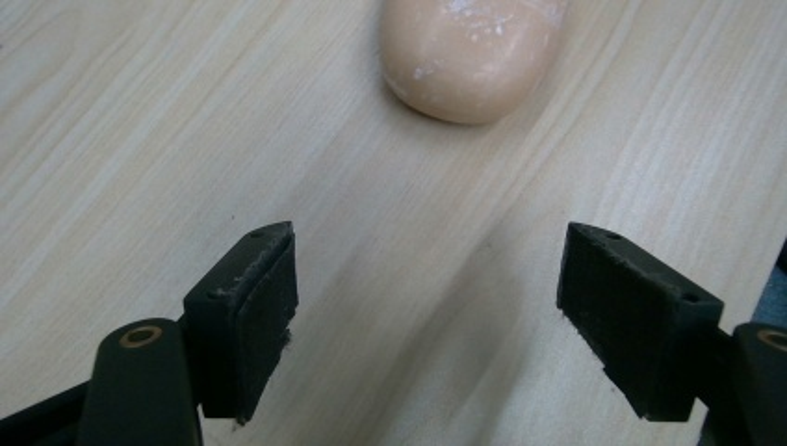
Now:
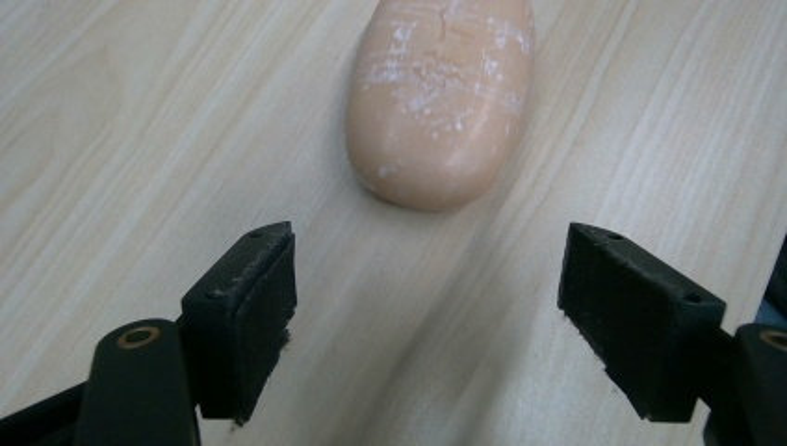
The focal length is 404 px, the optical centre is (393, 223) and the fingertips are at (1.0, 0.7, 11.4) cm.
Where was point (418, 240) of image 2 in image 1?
[445, 155]
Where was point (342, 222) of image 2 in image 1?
[369, 132]
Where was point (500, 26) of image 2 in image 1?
out of view
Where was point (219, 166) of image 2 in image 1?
[245, 73]
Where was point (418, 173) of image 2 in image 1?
[455, 75]
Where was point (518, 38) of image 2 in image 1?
out of view
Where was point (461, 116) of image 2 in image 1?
[501, 20]
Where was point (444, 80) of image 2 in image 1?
out of view
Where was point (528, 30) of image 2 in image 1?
out of view
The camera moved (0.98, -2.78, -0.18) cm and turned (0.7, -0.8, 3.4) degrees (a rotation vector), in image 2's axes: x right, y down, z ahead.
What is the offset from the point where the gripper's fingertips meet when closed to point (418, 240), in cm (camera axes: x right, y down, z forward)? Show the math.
In image 1: (445, 155)
Lens distortion: small
With the camera's turn undone = (445, 155) rotated by (-0.7, 0.8, -3.4) degrees = (447, 157)
Disparity in y = 157 - 240 = -83 px
Pixels from centre = 157 - 223 = -66 px
Depth = (focal length * move down - pixels from centre * move ahead) / disparity = (404 * (-2.78) - (-66) * (-0.18)) / (-83) = (-1123.12 - 11.88) / (-83) = -1135 / (-83) = 13.7 cm
Right of the camera = (x - centre x) * depth / focal length = (418 - 393) * 13.7 / 404 = 0.8 cm
Down from the camera = (y - centre y) * depth / focal length = (240 - 223) * 13.7 / 404 = 0.6 cm
From the fingertips = (right, down, depth) - fingertips = (0.8, 0.6, 13.7) - (1.0, 0.7, 11.4) = (-0.2, -0.1, 2.3) cm
Between the fingers? no
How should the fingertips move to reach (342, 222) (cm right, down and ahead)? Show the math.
In image 1: (369, 132)
Lens distortion: small
With the camera's turn undone = (369, 132) rotated by (-0.7, 0.8, -3.4) degrees = (370, 139)
Disparity in y = 139 - 222 = -83 px
Pixels from centre = 139 - 223 = -84 px
Depth = (focal length * move down - pixels from centre * move ahead) / disparity = (404 * (-2.78) - (-84) * (-0.18)) / (-83) = (-1123.12 - 15.12) / (-83) = -1138.24 / (-83) = 13.7 cm
Right of the camera = (x - centre x) * depth / focal length = (342 - 393) * 13.7 / 404 = -1.7 cm
Down from the camera = (y - centre y) * depth / focal length = (222 - 223) * 13.7 / 404 = 0.0 cm
From the fingertips = (right, down, depth) - fingertips = (-1.7, 0.0, 13.7) - (1.0, 0.7, 11.4) = (-2.7, -0.7, 2.3) cm
Between the fingers? no
